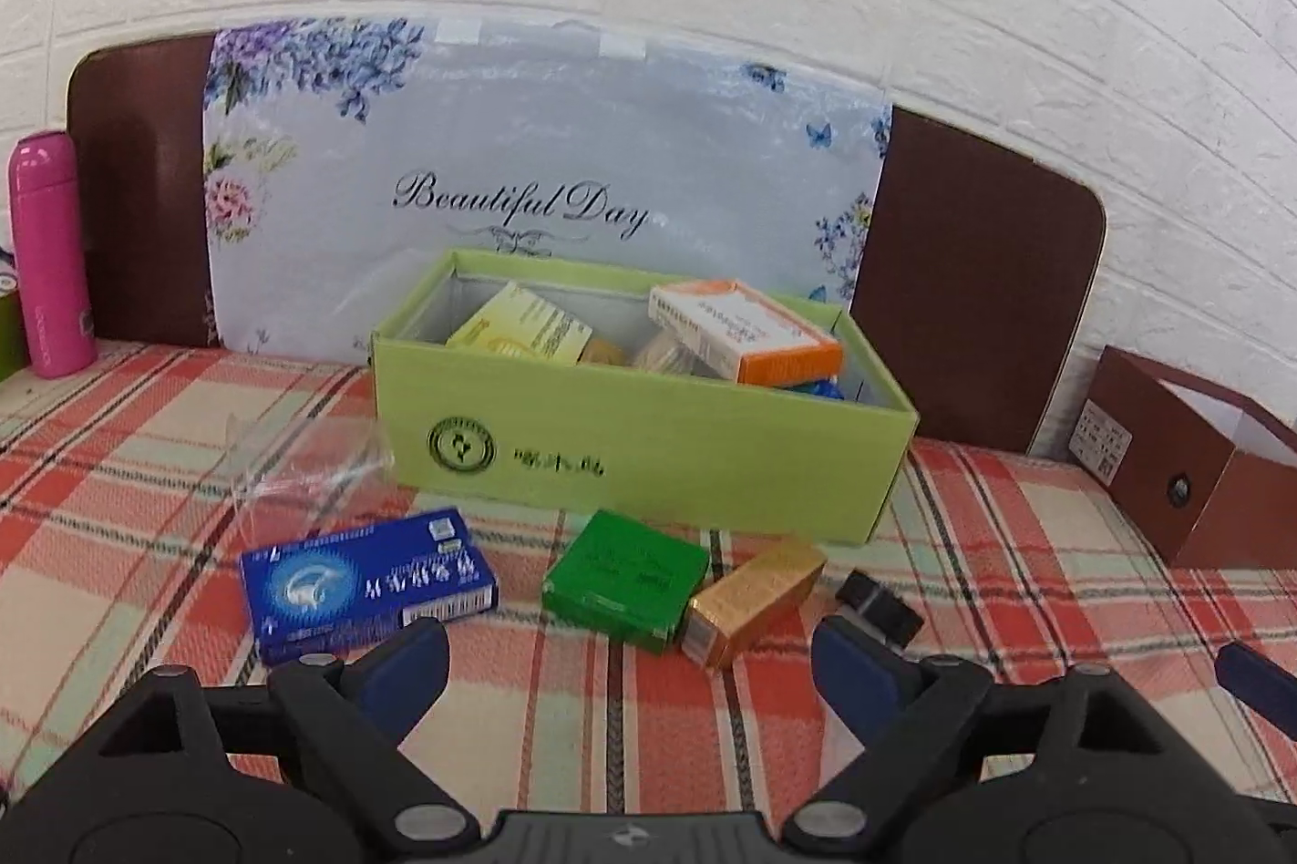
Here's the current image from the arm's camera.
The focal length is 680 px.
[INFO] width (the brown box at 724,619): 0.03 meters
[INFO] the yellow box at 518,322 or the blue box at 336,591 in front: The blue box
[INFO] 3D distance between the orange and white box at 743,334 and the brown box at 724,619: 0.16 meters
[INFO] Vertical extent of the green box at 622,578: 0.02 meters
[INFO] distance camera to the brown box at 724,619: 0.27 meters
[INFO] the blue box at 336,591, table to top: 0.02 meters
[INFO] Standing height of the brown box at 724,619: 0.03 meters
